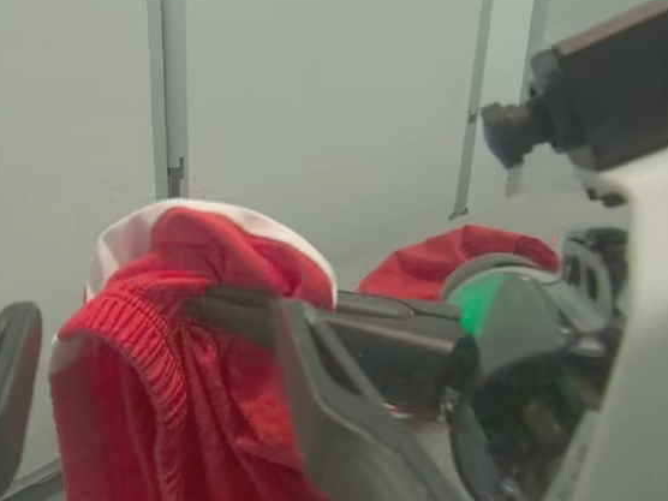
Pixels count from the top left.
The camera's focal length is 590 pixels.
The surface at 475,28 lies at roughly 61.2 inches from the camera.
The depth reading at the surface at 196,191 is 36.0 inches.
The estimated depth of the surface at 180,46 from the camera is 33.6 inches.
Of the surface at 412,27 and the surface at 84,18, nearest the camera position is the surface at 84,18.
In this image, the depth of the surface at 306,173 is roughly 45.8 inches.
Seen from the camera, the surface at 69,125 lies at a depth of 28.2 inches.
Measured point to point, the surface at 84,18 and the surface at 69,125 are 5.4 inches apart.
